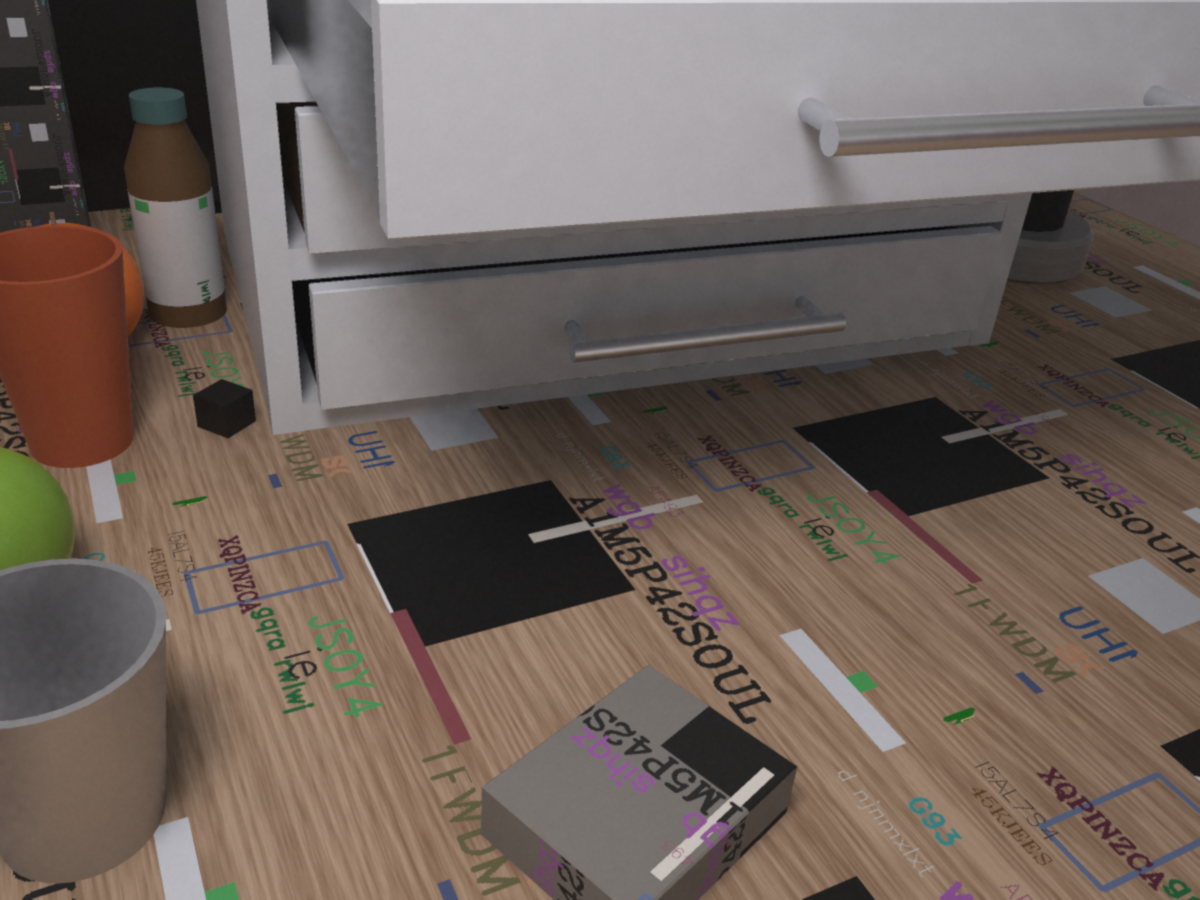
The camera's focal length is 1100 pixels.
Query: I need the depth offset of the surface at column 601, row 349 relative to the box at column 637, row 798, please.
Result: About 215 millimeters.
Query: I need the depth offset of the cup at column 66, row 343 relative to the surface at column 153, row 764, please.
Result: About 156 millimeters.
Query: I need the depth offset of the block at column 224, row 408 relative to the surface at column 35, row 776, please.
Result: About 256 millimeters.
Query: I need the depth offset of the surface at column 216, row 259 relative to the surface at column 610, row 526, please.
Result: About 143 millimeters.
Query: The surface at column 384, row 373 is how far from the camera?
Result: The depth is 589 millimeters.
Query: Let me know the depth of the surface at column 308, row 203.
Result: The camera is 526 millimeters from the surface at column 308, row 203.
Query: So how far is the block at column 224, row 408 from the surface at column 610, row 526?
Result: I'd say 214 millimeters.
